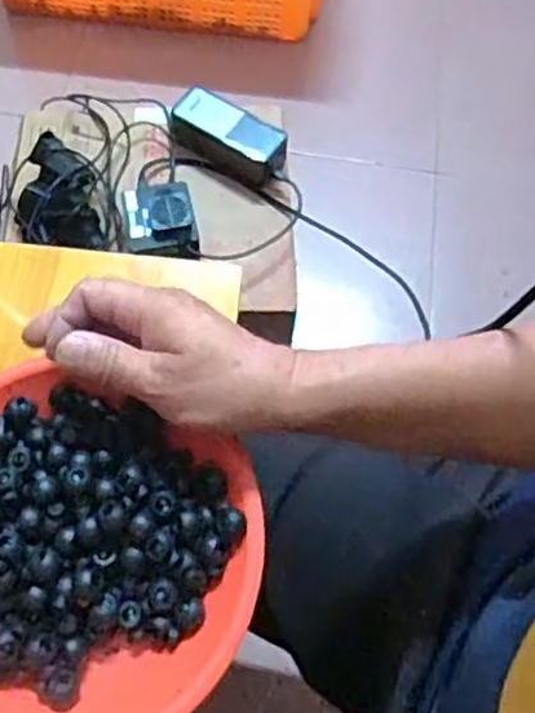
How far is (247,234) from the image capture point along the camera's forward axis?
2.697 feet

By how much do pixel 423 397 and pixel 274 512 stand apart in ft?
0.661

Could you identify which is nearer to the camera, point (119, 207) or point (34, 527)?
point (34, 527)

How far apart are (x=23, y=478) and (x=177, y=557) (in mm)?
92

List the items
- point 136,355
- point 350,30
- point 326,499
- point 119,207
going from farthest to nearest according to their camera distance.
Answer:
point 350,30
point 119,207
point 326,499
point 136,355

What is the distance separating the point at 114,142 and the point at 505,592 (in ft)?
2.014

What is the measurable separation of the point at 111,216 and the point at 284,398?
465 millimetres

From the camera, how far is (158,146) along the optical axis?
33.93 inches

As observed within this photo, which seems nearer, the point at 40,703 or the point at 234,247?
the point at 40,703

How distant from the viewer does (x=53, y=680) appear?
405mm

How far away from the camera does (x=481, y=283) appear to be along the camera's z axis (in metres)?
1.108

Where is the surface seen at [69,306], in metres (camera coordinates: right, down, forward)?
(-0.109, -0.028, 0.420)

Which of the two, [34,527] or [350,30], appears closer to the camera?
[34,527]

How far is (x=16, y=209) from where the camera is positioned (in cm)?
81.1

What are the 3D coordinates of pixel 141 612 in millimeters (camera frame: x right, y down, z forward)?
(-64, 124, 415)

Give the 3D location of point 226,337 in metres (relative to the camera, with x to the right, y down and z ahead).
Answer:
(-0.022, -0.011, 0.405)

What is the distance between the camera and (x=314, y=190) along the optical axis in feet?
3.635

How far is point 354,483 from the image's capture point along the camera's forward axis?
1.853ft

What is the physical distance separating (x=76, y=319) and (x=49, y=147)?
458 millimetres

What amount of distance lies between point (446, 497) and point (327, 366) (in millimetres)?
184

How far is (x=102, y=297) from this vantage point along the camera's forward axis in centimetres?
42.0

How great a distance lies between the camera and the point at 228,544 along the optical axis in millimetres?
425

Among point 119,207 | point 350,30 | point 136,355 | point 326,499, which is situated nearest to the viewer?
point 136,355
